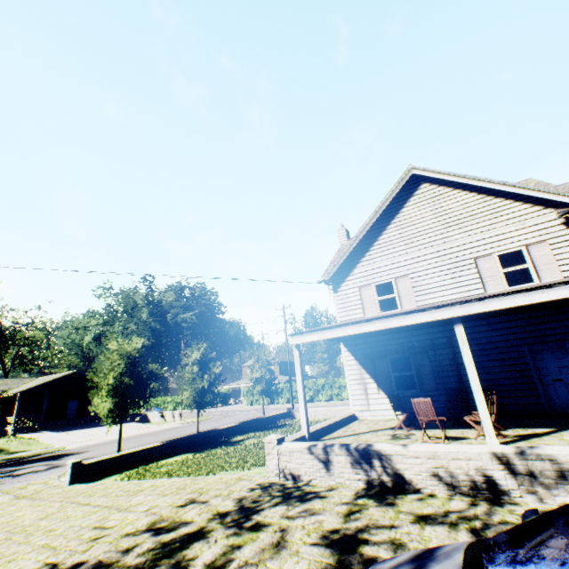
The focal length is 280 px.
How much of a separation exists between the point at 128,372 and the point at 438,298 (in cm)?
1773

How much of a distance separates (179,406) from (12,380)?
27580mm

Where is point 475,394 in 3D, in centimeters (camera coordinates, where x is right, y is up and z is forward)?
(476, -274, 710)

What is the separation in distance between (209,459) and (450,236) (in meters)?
15.0

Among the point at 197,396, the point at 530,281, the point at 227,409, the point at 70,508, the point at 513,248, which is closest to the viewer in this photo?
the point at 70,508

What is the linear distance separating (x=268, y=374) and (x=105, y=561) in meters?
24.6

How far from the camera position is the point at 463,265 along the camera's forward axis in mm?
12180

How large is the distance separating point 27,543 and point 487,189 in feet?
59.4

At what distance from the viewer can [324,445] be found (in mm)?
7109

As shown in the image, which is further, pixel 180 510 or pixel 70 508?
pixel 70 508

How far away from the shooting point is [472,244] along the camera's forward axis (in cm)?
1218

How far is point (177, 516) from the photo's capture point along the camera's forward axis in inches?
231

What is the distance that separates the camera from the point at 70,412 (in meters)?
38.8

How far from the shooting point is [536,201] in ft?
37.3

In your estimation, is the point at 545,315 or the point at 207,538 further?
the point at 545,315

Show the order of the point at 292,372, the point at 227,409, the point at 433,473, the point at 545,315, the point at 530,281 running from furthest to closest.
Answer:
the point at 292,372 > the point at 227,409 > the point at 530,281 > the point at 545,315 > the point at 433,473

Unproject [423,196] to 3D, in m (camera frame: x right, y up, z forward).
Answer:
(6.72, 4.23, 13.73)

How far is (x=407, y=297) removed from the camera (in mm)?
13031

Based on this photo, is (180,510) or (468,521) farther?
(180,510)

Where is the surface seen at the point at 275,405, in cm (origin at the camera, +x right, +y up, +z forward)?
(-145, -1886, 4422)

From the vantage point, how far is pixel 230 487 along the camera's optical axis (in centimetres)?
722

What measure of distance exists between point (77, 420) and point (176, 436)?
19494 mm

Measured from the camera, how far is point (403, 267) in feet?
44.2
